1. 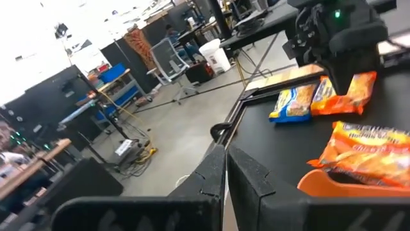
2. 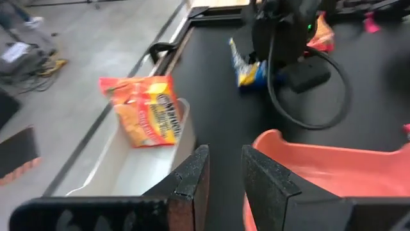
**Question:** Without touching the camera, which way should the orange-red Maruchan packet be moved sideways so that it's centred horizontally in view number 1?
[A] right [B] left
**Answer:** B

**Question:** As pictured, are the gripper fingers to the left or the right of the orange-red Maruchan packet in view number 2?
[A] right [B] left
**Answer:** A

